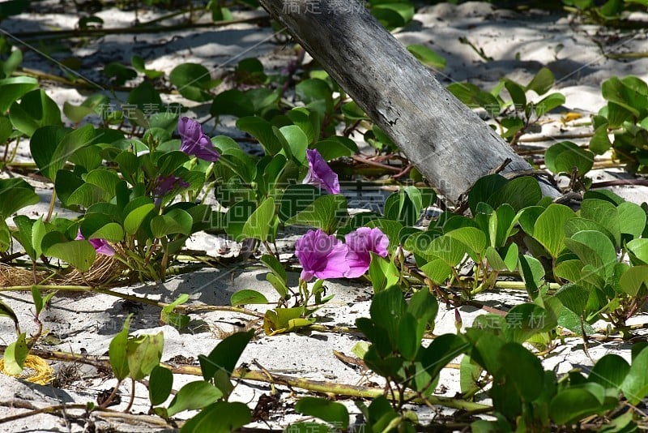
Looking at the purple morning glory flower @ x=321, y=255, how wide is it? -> Approx. 2.2 inches
